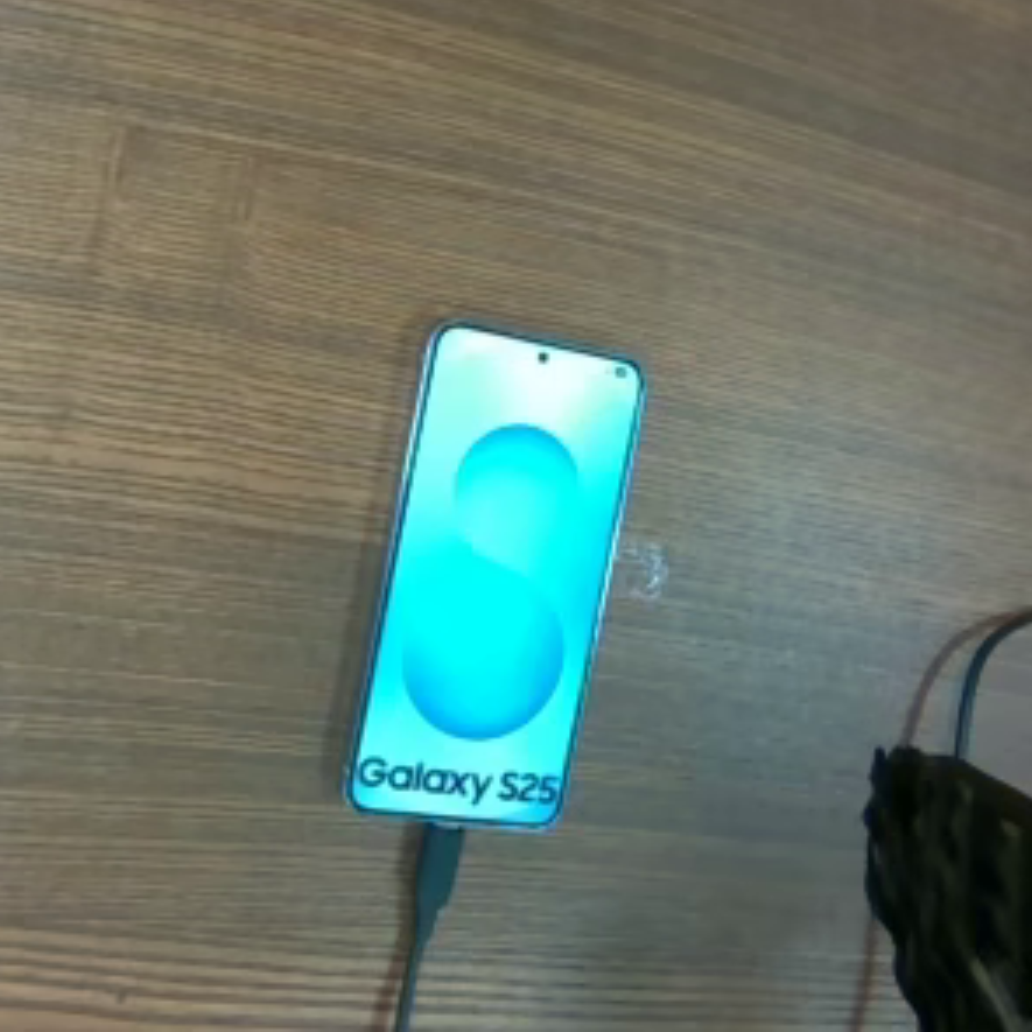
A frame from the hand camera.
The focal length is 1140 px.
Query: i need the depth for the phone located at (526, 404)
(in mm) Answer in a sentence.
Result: Seen from the camera, the phone located at (526, 404) lies at a depth of 339 millimeters.
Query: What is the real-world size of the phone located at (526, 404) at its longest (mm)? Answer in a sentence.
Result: The physical length of the phone located at (526, 404) comes to roughly 145 millimeters.
